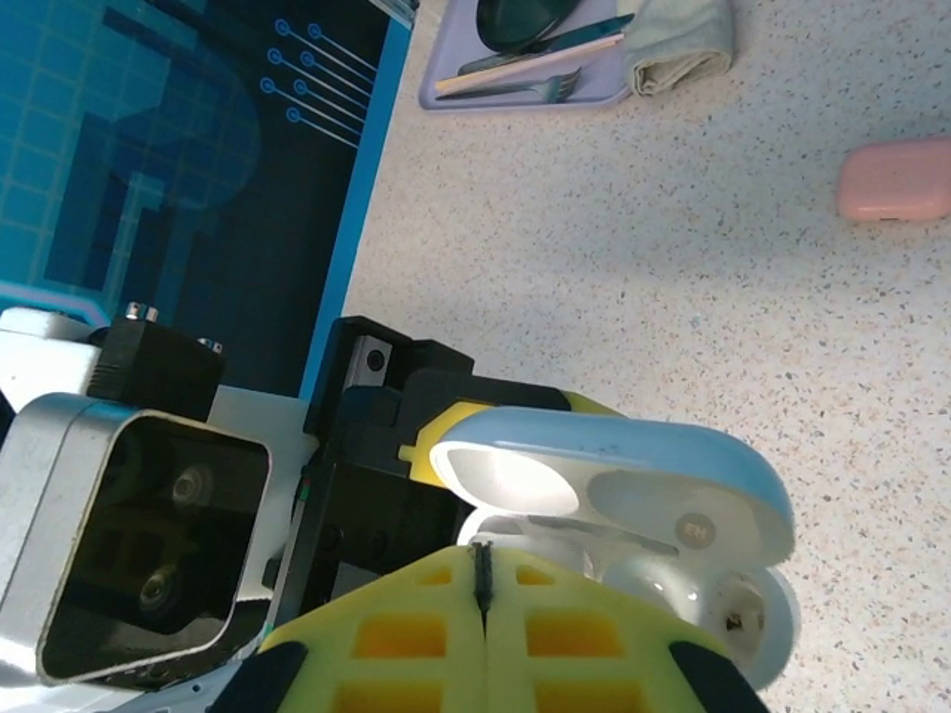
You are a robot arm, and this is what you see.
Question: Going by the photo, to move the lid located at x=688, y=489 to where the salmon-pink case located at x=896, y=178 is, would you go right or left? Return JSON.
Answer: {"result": "right"}

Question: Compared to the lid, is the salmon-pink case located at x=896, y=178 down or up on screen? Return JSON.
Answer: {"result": "up"}

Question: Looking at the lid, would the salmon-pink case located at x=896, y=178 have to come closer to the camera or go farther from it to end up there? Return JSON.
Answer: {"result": "closer"}

